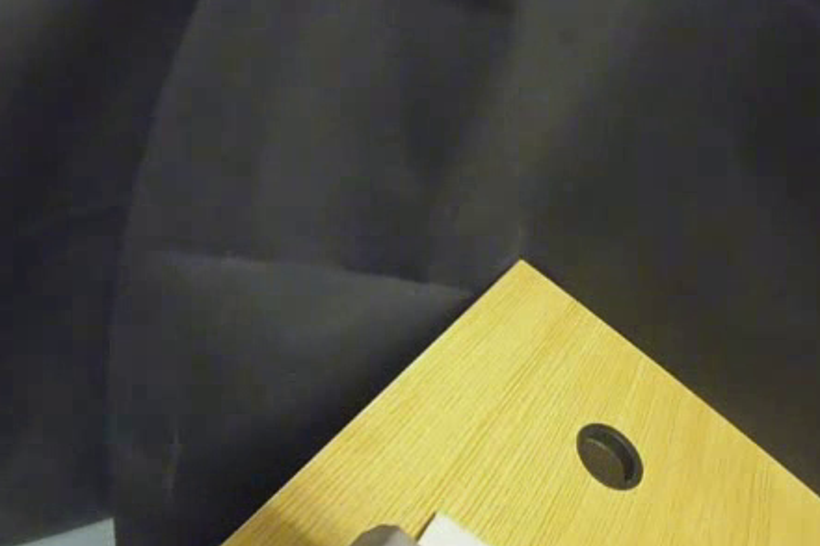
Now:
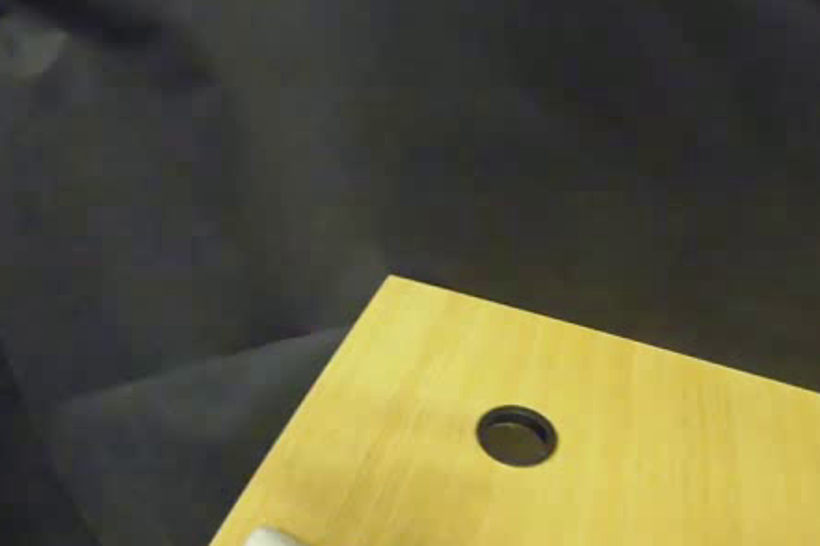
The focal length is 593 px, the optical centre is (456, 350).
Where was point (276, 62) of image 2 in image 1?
[570, 27]
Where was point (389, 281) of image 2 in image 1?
[520, 264]
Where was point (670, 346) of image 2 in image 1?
[748, 422]
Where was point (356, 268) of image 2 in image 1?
[498, 239]
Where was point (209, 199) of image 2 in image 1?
[423, 120]
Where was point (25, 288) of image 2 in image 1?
[192, 123]
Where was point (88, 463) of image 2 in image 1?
[141, 325]
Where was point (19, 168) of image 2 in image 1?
[267, 2]
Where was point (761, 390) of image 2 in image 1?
[797, 489]
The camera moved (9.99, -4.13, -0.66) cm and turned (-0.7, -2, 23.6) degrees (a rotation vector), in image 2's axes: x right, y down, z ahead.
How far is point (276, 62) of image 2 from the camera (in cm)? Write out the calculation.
Same point in image 1: (570, 27)
Lens distortion: too large to triangulate
Depth ≈ 33.2 cm
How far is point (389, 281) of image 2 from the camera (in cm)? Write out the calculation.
Same point in image 1: (520, 264)
Lens distortion: too large to triangulate
Depth ≈ 48.9 cm
